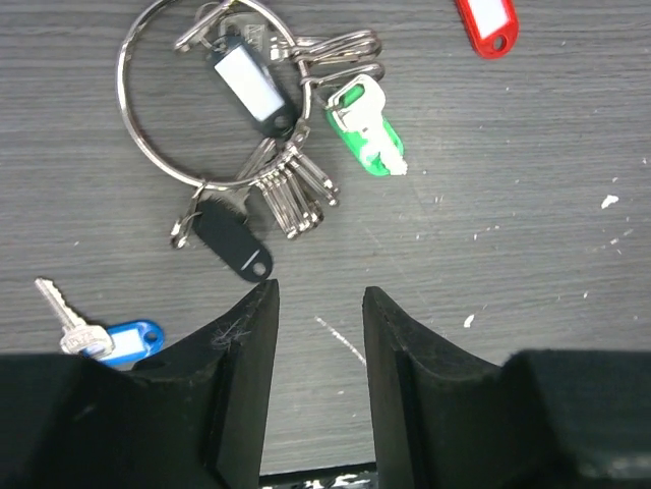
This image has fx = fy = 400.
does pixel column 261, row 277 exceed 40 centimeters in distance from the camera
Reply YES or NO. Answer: NO
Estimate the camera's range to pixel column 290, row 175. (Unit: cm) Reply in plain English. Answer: Its depth is about 19.3 centimeters.
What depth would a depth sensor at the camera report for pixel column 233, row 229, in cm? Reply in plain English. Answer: The camera is 18.8 centimeters from pixel column 233, row 229.
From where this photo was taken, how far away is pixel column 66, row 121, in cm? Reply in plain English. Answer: Pixel column 66, row 121 sits about 17.2 centimeters away.
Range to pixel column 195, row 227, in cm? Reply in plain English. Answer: 19.2 centimeters, roughly.
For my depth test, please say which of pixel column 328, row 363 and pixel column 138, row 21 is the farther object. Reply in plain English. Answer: Pixel column 328, row 363 is further.
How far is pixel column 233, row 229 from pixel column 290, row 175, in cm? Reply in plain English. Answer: Just about 3.8 centimeters.
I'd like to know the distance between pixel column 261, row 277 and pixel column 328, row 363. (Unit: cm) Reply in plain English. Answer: roughly 8.3 centimeters
